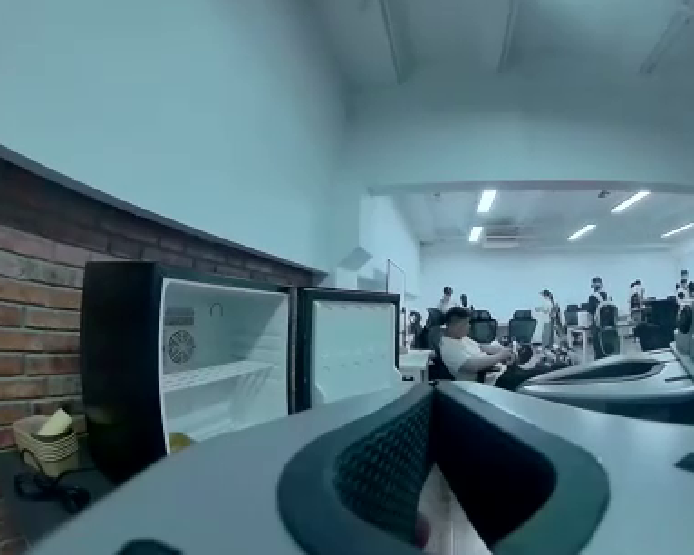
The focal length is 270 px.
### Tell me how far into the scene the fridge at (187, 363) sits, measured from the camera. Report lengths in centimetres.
approx. 71.7 centimetres

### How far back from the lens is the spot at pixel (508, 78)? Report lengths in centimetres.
approx. 179.7 centimetres

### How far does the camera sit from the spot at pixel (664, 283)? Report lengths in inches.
approx. 101.7 inches

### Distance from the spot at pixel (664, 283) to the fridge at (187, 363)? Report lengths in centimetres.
approx. 584.1 centimetres

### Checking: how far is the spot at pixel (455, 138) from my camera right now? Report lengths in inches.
approx. 76.9 inches

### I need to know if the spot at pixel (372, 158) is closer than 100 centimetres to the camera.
nope

